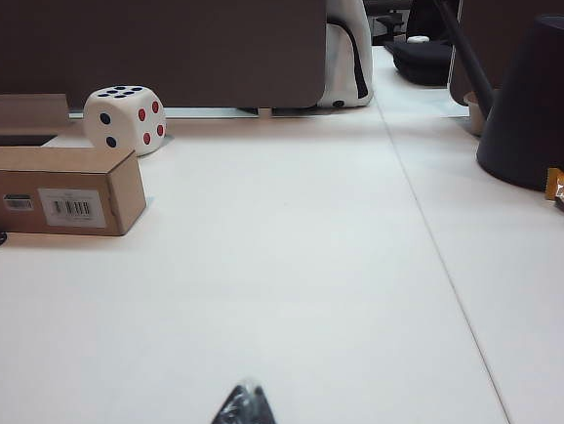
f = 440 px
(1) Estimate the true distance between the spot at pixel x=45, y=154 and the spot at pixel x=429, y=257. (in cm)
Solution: 39 cm
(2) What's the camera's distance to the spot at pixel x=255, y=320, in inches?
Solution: 13 in
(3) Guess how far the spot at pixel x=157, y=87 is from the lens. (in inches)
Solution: 29 in
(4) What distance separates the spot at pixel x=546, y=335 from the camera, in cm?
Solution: 31 cm
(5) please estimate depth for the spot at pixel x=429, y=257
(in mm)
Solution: 394 mm
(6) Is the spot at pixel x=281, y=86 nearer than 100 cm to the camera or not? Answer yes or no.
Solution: yes
